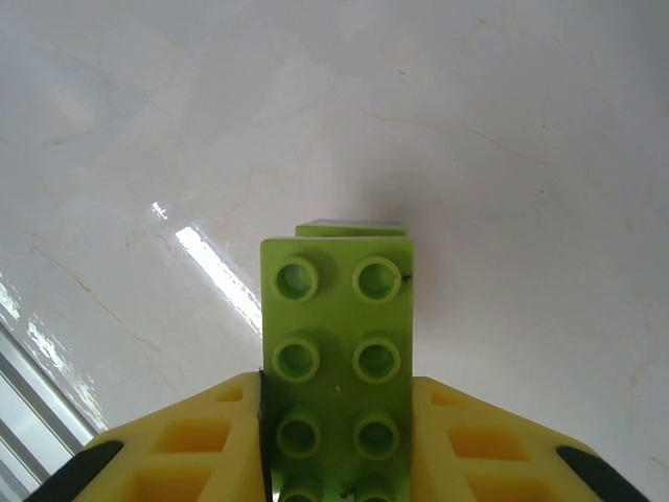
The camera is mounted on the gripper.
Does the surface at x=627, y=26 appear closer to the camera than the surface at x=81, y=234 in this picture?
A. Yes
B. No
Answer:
A.
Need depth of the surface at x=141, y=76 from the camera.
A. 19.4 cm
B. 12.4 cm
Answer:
A.
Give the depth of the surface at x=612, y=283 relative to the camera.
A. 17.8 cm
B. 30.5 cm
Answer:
A.
